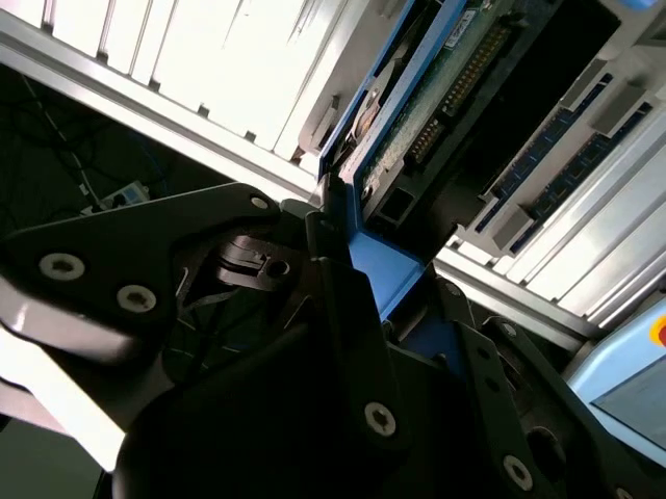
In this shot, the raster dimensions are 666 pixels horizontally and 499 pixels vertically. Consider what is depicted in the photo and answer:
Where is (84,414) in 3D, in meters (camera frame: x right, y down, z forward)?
(-0.038, 0.026, 0.063)

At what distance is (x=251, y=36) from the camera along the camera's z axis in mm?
289

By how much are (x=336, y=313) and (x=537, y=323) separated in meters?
0.387

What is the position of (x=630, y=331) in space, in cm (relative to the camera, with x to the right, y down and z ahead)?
(27.0, 7.6, 36.8)

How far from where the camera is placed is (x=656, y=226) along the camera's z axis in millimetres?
352

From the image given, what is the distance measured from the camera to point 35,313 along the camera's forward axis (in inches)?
2.44

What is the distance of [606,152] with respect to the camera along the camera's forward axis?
0.288 metres

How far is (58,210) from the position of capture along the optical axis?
1274 millimetres

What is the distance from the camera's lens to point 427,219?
0.399ft

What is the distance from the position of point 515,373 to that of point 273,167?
0.265 metres

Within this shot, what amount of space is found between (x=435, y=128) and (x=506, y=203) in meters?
0.246

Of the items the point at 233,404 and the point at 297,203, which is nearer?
the point at 233,404

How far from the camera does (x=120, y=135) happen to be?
3.832 ft

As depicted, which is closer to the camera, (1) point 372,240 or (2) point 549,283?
(1) point 372,240

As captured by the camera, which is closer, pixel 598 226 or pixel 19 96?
pixel 598 226

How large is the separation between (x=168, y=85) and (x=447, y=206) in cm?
26.8

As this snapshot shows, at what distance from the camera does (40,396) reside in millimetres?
69
